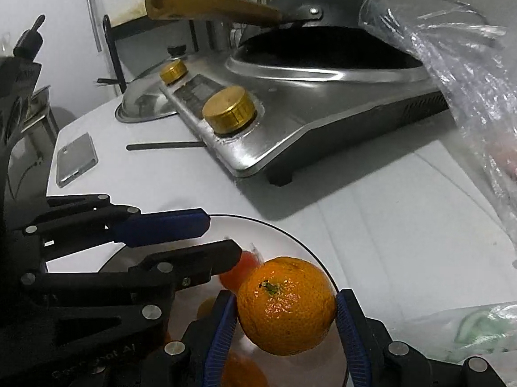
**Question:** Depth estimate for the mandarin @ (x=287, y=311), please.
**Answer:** 10.2 cm

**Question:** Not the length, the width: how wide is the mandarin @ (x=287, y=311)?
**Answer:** 4.1 cm

